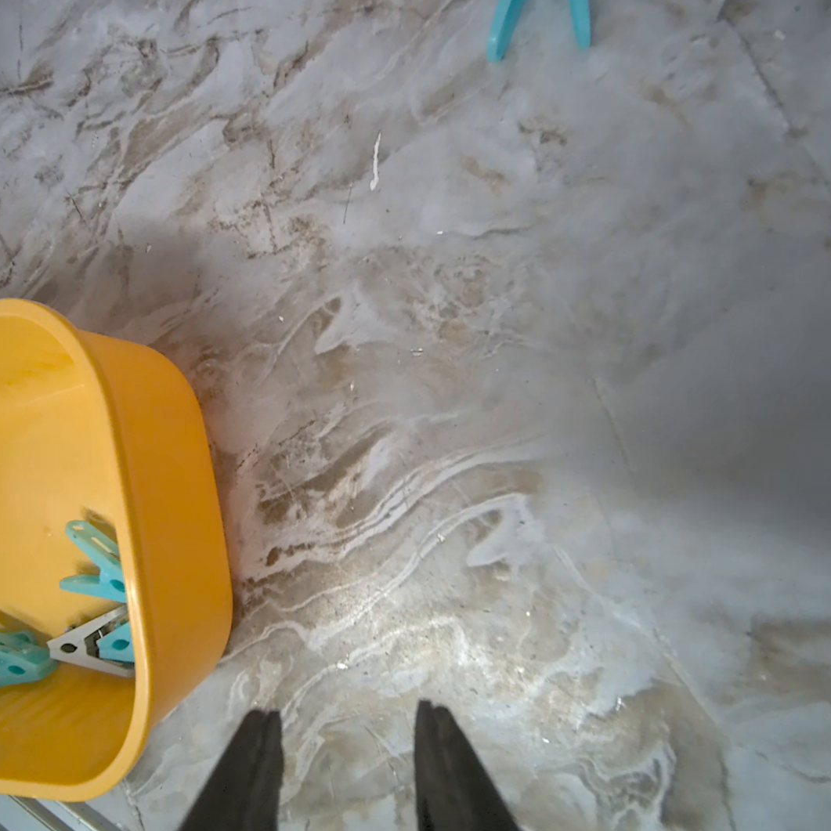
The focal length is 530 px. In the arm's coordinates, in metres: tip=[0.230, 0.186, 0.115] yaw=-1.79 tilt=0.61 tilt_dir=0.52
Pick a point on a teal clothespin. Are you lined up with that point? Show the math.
Teal clothespin: at (504, 34)
Spot straight below the gripper: (474, 581)
Offset right in the image ≈ 0.010 m
Offset up in the image ≈ 0.168 m
Image right, in the arm's axes = (cos(yaw), sin(yaw)) = (cos(-1.79), sin(-1.79)) = (-0.217, -0.976)
Image up, in the arm's axes = (-sin(yaw), cos(yaw)) = (0.976, -0.217)
Move = offset right * image right + offset up * image up = 0.010 * (-0.217, -0.976) + 0.168 * (0.976, -0.217) = (0.162, -0.046) m
New position = tip + move = (0.230, 0.186) + (0.162, -0.046) = (0.392, 0.140) m
Length of the move = sqrt(0.162^2 + (-0.046)^2) = 0.168 m
Lined up (within 0.02 m)? 0.168 >= 0.02, so no
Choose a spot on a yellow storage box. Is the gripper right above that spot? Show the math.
Yellow storage box: at (12, 423)
Spot straight below the gripper: (474, 581)
Offset right in the image ≈ -0.239 m
Offset up in the image ≈ 0.050 m
Image right, in the arm's axes = (cos(yaw), sin(yaw)) = (cos(-1.79), sin(-1.79)) = (-0.217, -0.976)
Image up, in the arm's axes = (-sin(yaw), cos(yaw)) = (0.976, -0.217)
Move = offset right * image right + offset up * image up = -0.239 * (-0.217, -0.976) + 0.050 * (0.976, -0.217) = (0.101, 0.222) m
New position = tip + move = (0.230, 0.186) + (0.101, 0.222) = (0.331, 0.408) m
Length of the move = sqrt(0.101^2 + 0.222^2) = 0.244 m
Lined up (within 0.02 m)? 0.244 >= 0.02, so no
